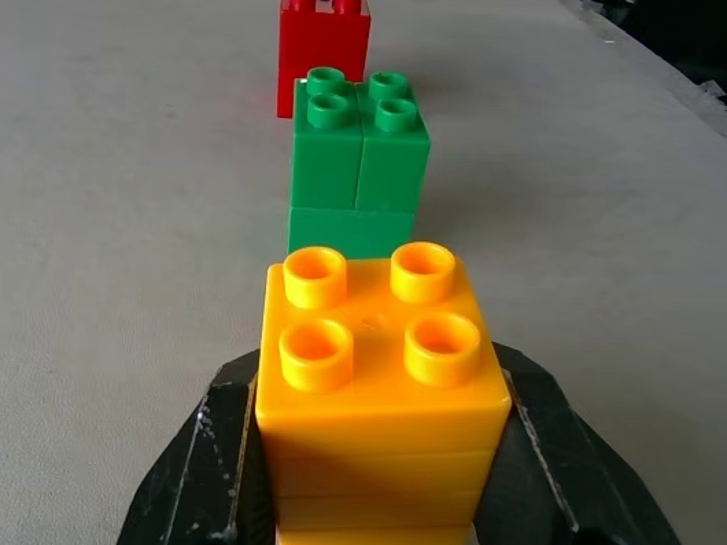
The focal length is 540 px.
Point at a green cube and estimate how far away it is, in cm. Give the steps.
Pixel: (395, 147)
Edges: (392, 73), (392, 210)
Apparent size = 210 - 73 = 137 px
Physical size ≈ 3.4 cm
Depth = focal length × physical size / apparent size = 540 × 3.4 / 137 = 13.4 cm
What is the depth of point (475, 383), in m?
0.069
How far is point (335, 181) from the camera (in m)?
0.130
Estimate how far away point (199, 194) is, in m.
0.162
